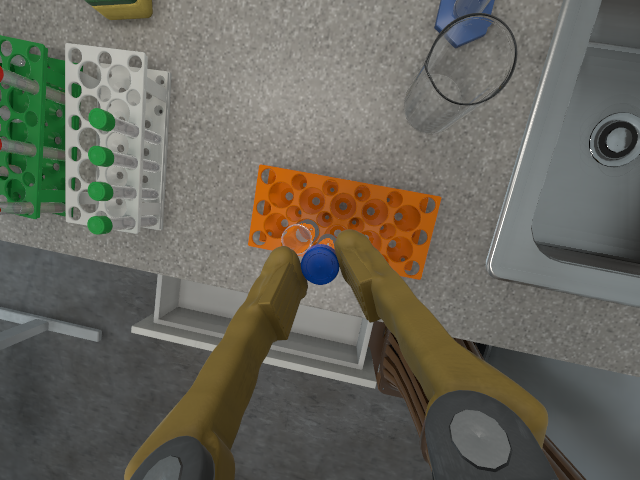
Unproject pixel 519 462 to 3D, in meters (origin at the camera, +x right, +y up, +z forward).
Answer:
(0.032, -0.036, 0.041)

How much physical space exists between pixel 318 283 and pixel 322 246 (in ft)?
0.06

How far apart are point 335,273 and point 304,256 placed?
0.059 feet

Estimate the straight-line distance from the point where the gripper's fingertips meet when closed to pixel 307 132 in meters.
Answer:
0.24

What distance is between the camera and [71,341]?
1.47 m

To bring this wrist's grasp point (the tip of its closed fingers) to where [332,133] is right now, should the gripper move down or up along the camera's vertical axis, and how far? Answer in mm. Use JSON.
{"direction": "up", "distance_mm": 146}

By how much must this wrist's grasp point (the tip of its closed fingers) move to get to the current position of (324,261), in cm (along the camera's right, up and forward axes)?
(0.2, 0.1, -0.7)

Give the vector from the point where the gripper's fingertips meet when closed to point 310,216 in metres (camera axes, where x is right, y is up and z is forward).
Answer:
(-0.011, 0.039, 0.156)

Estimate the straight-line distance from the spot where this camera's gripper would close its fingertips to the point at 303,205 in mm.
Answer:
205

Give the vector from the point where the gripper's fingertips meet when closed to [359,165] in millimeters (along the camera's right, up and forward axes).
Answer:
(50, 107, 187)

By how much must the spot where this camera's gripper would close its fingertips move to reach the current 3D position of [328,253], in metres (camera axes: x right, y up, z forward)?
(0.004, 0.005, -0.008)

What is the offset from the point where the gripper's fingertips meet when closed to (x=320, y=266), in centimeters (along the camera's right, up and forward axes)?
(0.0, -0.2, -0.7)

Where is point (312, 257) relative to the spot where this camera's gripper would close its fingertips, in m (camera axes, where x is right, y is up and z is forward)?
(-0.004, 0.003, -0.007)

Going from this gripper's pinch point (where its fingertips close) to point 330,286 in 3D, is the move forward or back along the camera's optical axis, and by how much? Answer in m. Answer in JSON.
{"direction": "forward", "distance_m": 0.213}

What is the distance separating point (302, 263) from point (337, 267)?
0.02 metres

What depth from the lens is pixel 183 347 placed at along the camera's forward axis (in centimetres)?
141.4

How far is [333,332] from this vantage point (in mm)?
670

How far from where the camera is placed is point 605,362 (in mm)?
331

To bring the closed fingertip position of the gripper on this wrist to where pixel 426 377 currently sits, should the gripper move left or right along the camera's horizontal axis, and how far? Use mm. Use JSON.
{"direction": "right", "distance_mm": 26}

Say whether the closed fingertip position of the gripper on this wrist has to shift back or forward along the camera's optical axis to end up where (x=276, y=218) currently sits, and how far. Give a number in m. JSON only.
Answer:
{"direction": "forward", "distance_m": 0.202}
